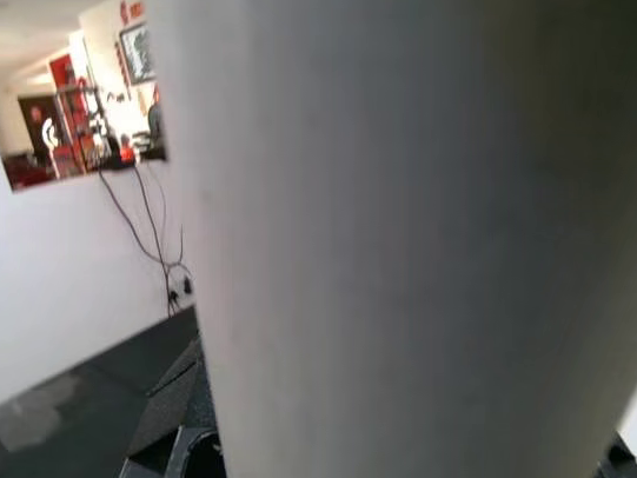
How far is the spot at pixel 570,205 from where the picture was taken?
About 4.2 cm
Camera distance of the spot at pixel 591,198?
About 4.3 cm
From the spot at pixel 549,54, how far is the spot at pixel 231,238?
About 3.2 cm
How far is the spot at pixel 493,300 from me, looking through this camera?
About 4.6 cm
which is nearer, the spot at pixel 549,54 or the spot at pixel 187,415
The spot at pixel 549,54
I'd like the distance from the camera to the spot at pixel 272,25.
About 3.8 cm
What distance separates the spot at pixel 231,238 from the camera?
About 4.7 cm
